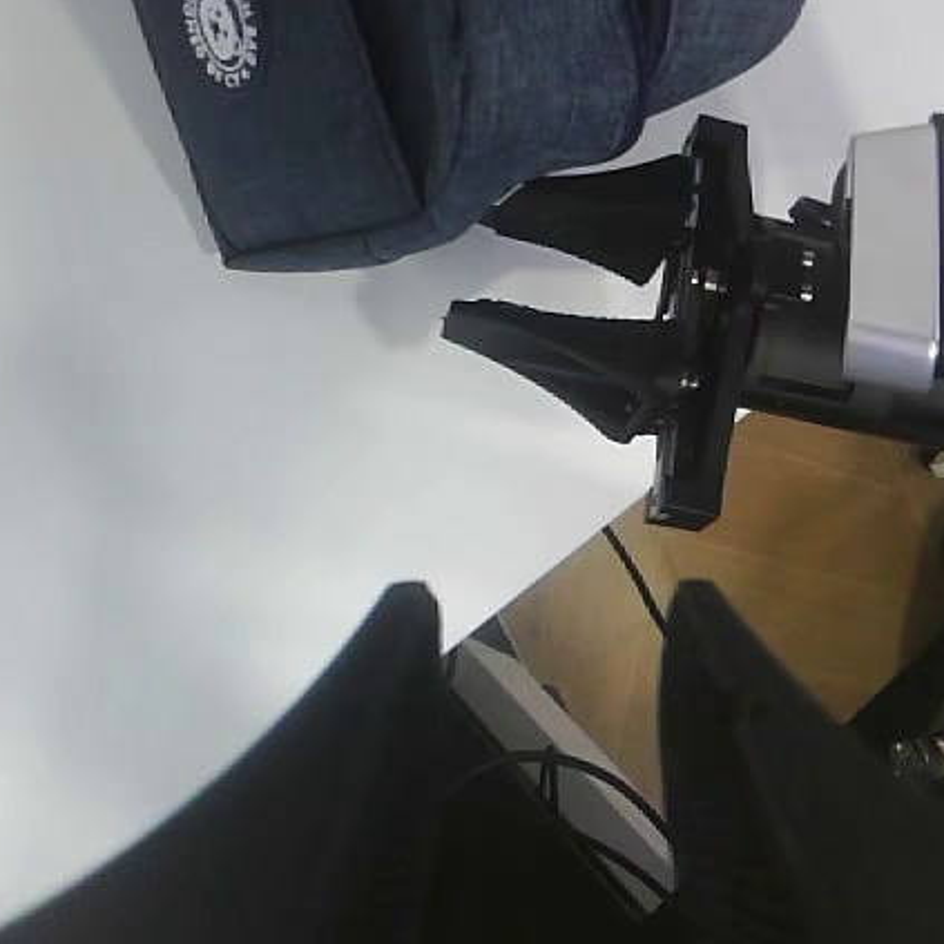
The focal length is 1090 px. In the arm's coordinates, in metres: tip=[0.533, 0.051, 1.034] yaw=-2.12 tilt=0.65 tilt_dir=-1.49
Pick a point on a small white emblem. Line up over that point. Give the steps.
Small white emblem: pixel (219, 16)
Where the gripper would land: (101, 469)
Offset right in the image ≈ 0.017 m
Offset up in the image ≈ 0.126 m
Image right, in the arm's axes = (cos(yaw), sin(yaw)) = (cos(-2.12), sin(-2.12)) = (-0.522, -0.853)
Image up, in the arm's axes = (-sin(yaw), cos(yaw)) = (0.853, -0.522)
Move = offset right × image right + offset up × image up = 0.017 × (-0.522, -0.853) + 0.126 × (0.853, -0.522) = (0.099, -0.080) m
Target = tip + move = (0.533, 0.051) + (0.099, -0.080) = (0.632, -0.029) m
Length of the move = √(0.099² + (-0.080)²) = 0.127 m
Already lined up (within 0.02 m)? 0.127 ≥ 0.02, so no
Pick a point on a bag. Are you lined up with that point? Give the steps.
Bag: pixel (384, 50)
Where the gripper would land: (101, 469)
Offset right in the image ≈ 0.041 m
Offset up in the image ≈ 0.109 m
Image right, in the arm's axes = (cos(yaw), sin(yaw)) = (cos(-2.12), sin(-2.12)) = (-0.522, -0.853)
Image up, in the arm's axes = (-sin(yaw), cos(yaw)) = (0.853, -0.522)
Move = offset right × image right + offset up × image up = 0.041 × (-0.522, -0.853) + 0.109 × (0.853, -0.522) = (0.072, -0.092) m
Target = tip + move = (0.533, 0.051) + (0.072, -0.092) = (0.605, -0.041) m
Length of the move = √(0.072² + (-0.092)²) = 0.117 m
Lined up (within 0.02 m)? 0.117 ≥ 0.02, so no
